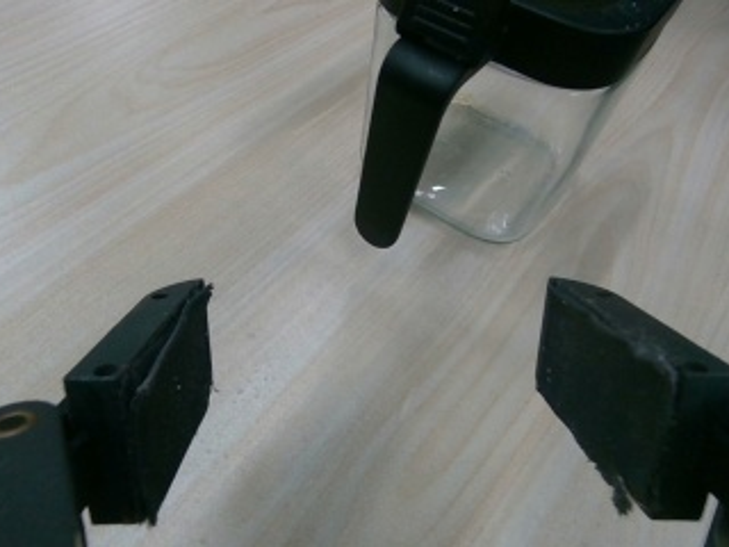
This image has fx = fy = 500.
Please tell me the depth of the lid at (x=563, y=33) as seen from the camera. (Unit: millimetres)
114
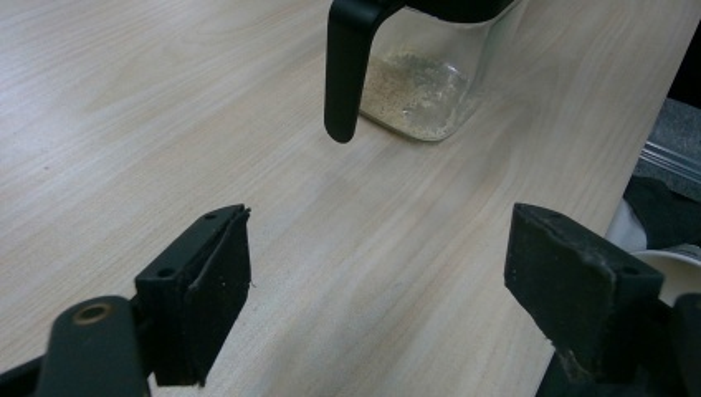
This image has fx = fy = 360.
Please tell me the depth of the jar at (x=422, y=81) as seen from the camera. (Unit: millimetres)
215
